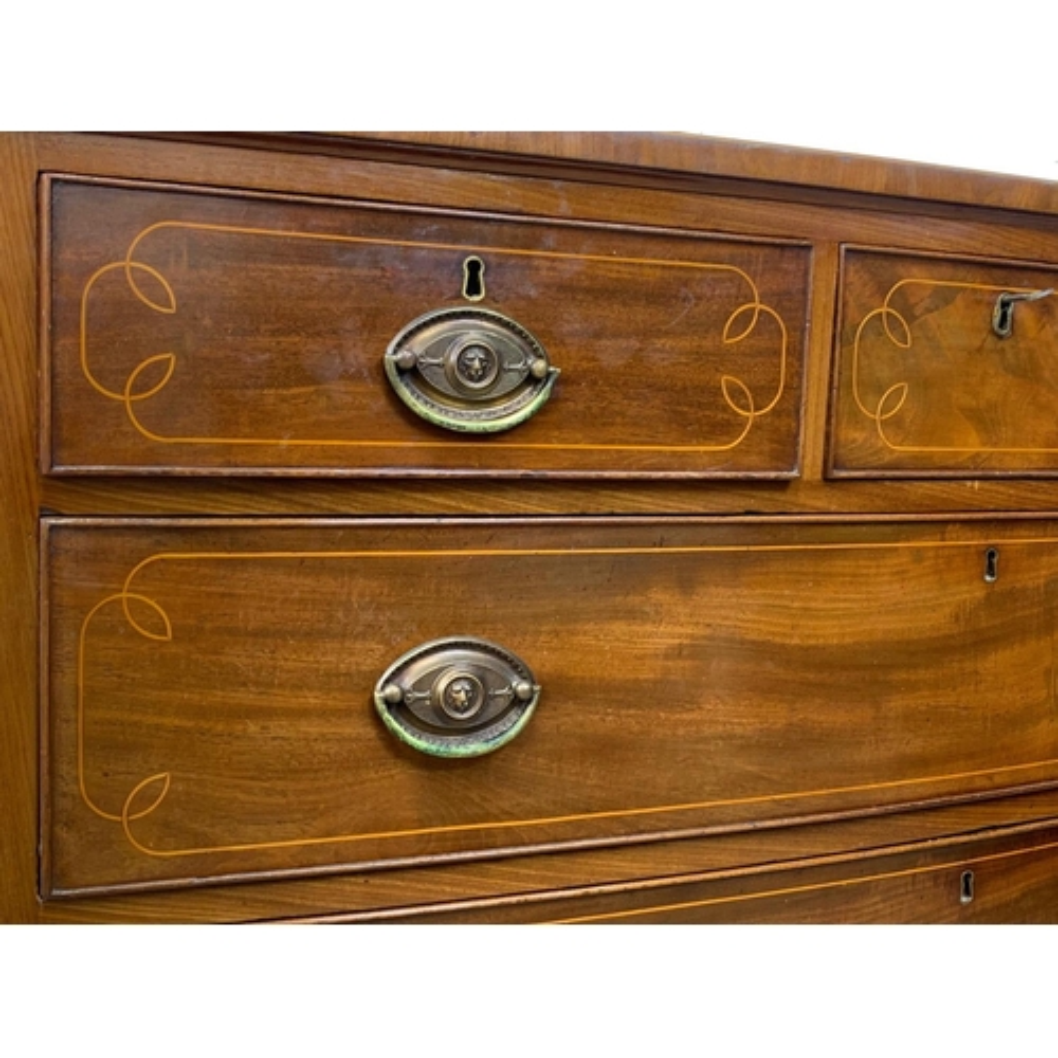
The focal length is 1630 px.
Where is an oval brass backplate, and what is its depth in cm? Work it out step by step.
Location: (470, 371)
Edge pixels: (386, 356), (553, 384)
Span in the image = √((553 - 386)² + (384 - 356)²) = 169 px
Physical span ≈ 9.1 cm
Distance from the camera = focal length · physical span / span in the image = 1630 · 9.1 / 169 = 87.8 cm
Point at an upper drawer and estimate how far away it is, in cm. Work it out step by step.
Location: (392, 388)
Edge pixels: (49, 324), (798, 362)
Span in the image = √((798 - 49)² + (362 - 324)²) = 750 px
Physical span ≈ 39.8 cm
Distance from the camera = focal length · physical span / span in the image = 1630 · 39.8 / 750 = 86.5 cm
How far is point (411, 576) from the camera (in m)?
0.89
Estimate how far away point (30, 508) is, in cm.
83.1
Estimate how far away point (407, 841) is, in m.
0.90
